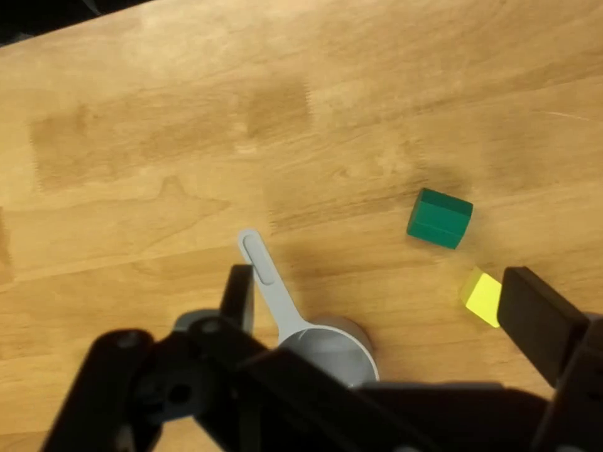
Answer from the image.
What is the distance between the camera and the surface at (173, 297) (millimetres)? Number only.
420
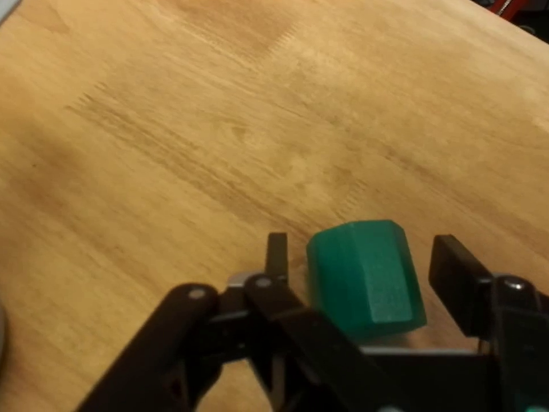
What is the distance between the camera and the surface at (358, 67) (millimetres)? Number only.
234
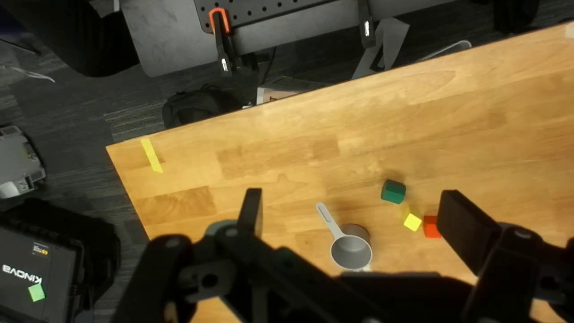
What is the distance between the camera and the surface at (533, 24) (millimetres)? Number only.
1108
